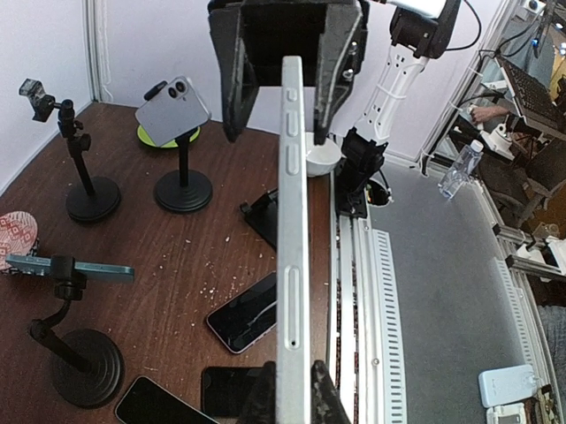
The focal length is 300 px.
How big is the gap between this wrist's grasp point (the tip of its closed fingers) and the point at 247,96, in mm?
153

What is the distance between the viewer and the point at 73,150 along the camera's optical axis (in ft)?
1.236

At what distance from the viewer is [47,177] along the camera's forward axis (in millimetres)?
487

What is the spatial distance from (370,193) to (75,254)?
622 millimetres

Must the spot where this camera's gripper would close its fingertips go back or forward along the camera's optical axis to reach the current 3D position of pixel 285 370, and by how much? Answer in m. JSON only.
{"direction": "back", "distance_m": 0.033}

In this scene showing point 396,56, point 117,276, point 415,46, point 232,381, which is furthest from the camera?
point 396,56

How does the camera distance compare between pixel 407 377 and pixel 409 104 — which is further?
pixel 409 104

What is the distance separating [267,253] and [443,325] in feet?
1.158

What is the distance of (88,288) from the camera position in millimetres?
379

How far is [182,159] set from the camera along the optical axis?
0.483 meters

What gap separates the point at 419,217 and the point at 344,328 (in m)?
0.361

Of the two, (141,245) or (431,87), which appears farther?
(431,87)

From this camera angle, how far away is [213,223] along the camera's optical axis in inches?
20.48

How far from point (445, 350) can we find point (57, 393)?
0.613m

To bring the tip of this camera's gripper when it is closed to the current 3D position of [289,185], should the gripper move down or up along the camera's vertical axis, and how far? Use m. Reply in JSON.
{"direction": "up", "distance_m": 0.063}

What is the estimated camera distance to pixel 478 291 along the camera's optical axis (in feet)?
1.825

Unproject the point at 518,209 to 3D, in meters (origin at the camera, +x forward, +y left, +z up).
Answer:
(1.594, -1.521, 0.076)

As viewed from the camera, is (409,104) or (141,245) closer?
(141,245)

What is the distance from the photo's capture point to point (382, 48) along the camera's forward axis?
2.027 ft

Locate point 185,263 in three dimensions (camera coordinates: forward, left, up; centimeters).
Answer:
(45.5, 17.0, -6.8)

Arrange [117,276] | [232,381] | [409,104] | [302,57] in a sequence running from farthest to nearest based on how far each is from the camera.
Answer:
1. [409,104]
2. [232,381]
3. [117,276]
4. [302,57]

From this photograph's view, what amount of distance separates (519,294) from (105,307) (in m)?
0.874

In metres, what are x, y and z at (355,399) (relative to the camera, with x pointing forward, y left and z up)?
(0.371, -0.092, -0.258)

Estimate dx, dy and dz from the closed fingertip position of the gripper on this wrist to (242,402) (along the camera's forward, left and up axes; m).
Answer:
(0.240, 0.064, -0.181)

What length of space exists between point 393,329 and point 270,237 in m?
0.268

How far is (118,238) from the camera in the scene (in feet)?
1.475

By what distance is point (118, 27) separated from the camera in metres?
0.600
